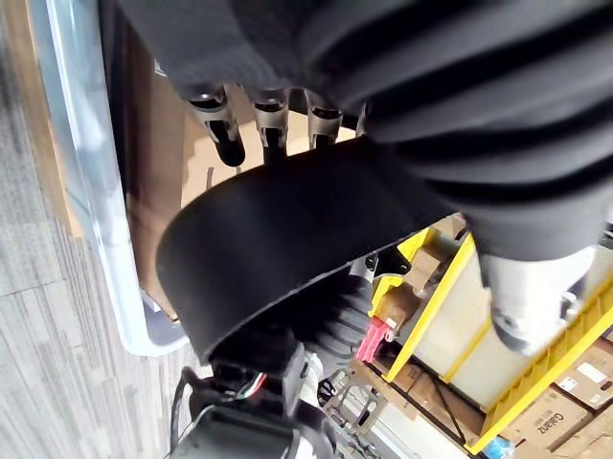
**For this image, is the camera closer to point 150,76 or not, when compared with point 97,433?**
yes

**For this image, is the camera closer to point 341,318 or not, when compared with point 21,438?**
yes

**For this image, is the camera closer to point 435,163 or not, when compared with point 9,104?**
yes

